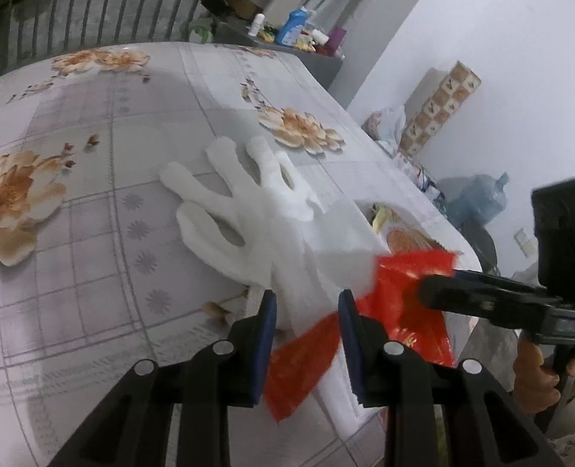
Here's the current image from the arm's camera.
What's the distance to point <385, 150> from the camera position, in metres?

1.371 m.

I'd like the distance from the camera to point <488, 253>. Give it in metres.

0.996 m.

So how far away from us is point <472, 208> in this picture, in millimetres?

1229 mm.

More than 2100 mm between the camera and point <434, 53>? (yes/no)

No.

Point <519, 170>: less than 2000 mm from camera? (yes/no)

Yes.

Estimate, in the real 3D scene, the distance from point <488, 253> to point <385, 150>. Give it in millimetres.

796 mm.

